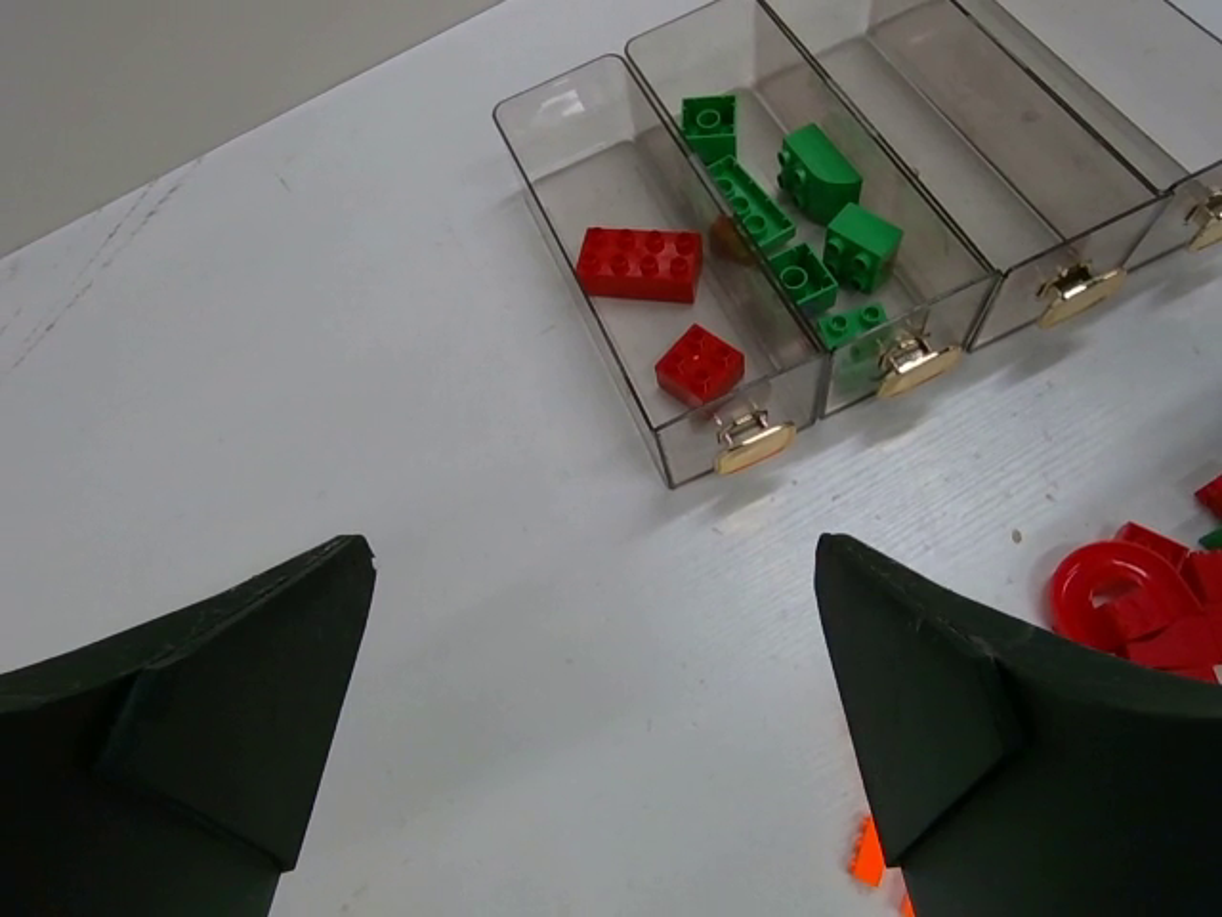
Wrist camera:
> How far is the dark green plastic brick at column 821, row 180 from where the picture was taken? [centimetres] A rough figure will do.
38 centimetres
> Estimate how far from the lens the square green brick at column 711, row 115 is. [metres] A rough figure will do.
0.42 metres
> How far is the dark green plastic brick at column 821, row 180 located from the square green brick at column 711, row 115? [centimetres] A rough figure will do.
9 centimetres
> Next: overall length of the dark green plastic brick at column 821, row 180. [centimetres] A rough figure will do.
5 centimetres
